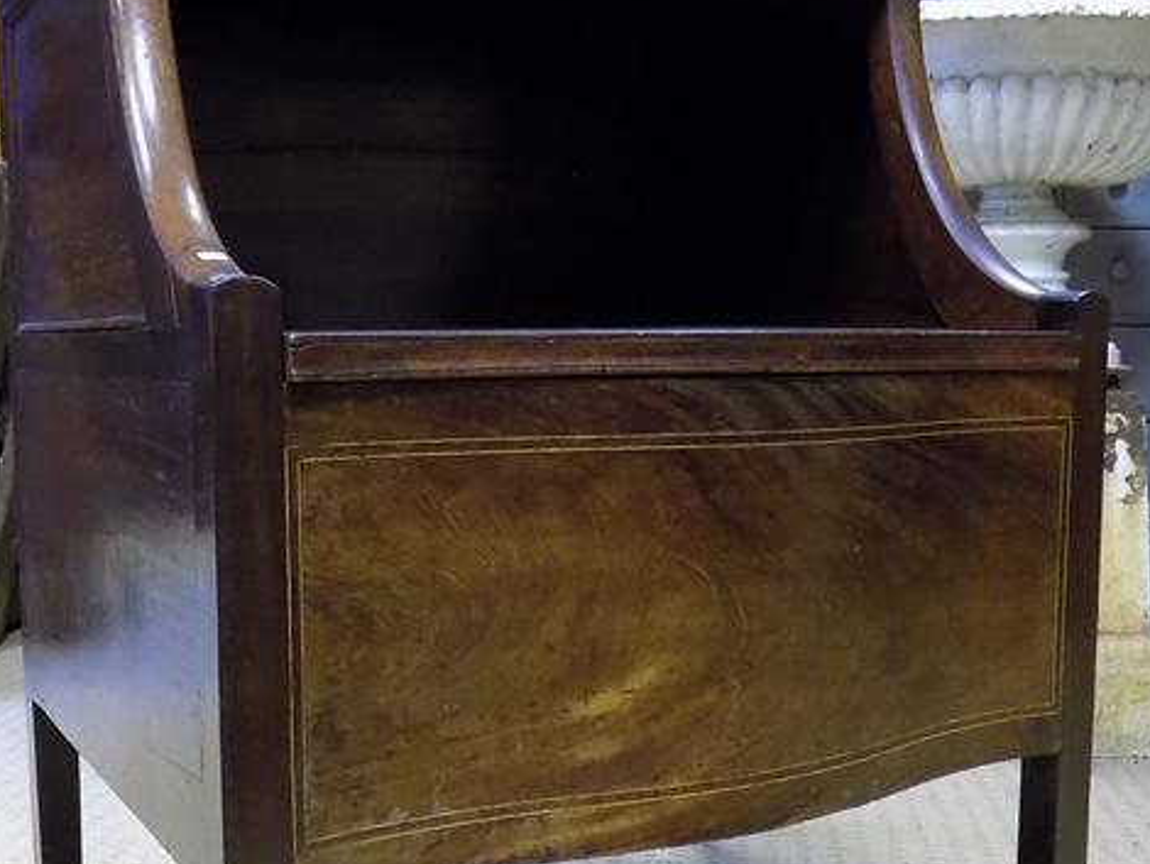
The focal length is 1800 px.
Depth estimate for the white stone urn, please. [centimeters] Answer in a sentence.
The white stone urn has a depth from the camera of 190.8 cm.

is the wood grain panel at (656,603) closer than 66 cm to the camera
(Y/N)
N

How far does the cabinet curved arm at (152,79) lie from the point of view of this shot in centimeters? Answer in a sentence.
Measured from the camera, the cabinet curved arm at (152,79) is 108.5 cm away.

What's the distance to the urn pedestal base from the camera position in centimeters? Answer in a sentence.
From the viewpoint of this photo, the urn pedestal base is 199.7 cm away.

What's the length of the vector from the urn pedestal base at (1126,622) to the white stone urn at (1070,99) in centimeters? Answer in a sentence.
The segment joining the urn pedestal base at (1126,622) and the white stone urn at (1070,99) has a length of 57.8 cm.

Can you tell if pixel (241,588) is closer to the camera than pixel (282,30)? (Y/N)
Y

